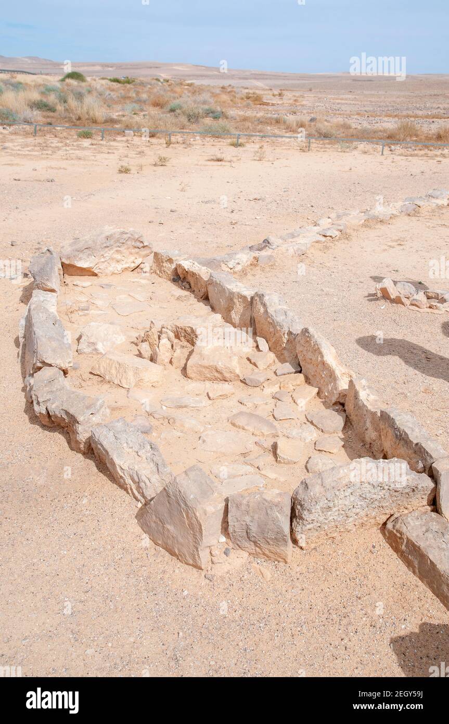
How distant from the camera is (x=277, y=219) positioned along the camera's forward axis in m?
11.2

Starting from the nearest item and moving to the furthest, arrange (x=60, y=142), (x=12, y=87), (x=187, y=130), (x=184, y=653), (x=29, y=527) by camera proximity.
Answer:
(x=184, y=653), (x=29, y=527), (x=60, y=142), (x=187, y=130), (x=12, y=87)

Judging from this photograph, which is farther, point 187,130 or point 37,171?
point 187,130

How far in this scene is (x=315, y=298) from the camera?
7.57 m

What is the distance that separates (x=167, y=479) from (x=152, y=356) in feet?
6.87

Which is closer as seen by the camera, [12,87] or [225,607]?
[225,607]

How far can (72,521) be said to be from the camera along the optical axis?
3.72 metres

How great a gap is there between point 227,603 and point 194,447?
1368 mm

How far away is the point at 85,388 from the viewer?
5121 millimetres

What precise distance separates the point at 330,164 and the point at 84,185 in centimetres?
819

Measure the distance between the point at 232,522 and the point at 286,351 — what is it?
2.52 m

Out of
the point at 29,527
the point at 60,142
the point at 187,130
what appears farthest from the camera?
the point at 187,130

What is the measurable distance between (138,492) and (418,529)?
1.88m

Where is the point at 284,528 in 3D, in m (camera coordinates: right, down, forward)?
(0.37, 1.03, 3.30)

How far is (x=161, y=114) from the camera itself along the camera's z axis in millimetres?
25625

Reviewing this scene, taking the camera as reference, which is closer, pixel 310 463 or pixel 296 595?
pixel 296 595

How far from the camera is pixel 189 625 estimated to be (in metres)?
3.06

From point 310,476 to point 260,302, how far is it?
2890 mm

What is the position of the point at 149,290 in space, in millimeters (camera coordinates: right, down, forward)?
(-1066, -1004, 7555)

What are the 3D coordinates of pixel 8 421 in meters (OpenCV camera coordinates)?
(-1.94, 0.53, 4.79)

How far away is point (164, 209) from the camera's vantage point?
11.5 m

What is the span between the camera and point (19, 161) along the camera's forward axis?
1534cm

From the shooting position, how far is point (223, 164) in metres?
16.4
